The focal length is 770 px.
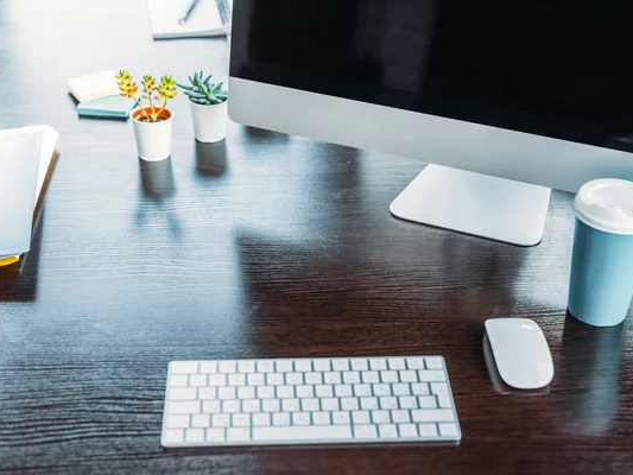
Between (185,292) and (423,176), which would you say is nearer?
(185,292)

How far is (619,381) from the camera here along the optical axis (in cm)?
80

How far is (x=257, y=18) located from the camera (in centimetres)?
99

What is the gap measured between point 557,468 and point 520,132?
40cm

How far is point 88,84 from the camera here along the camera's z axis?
52.8 inches

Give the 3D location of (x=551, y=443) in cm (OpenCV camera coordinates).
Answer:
(22, 20, 73)

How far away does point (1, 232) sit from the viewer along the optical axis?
965 mm

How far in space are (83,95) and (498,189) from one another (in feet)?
2.35

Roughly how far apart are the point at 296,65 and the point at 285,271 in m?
0.27

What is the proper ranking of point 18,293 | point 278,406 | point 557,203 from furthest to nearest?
point 557,203 → point 18,293 → point 278,406

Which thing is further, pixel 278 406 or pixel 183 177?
pixel 183 177

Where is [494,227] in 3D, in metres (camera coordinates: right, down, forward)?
(0.24, -0.01, 1.02)

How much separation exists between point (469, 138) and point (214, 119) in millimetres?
433

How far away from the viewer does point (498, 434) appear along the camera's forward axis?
29.1 inches

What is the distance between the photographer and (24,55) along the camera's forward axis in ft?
4.83

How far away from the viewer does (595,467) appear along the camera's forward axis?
0.71 m

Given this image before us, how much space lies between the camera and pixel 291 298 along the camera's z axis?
0.91 metres

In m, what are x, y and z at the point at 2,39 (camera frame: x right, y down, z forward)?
(-0.62, -0.39, 1.53)

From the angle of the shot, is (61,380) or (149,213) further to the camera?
(149,213)

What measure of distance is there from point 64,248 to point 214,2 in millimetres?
890

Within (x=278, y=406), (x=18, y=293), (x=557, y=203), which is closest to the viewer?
(x=278, y=406)

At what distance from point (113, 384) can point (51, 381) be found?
6cm

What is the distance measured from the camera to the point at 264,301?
901 millimetres
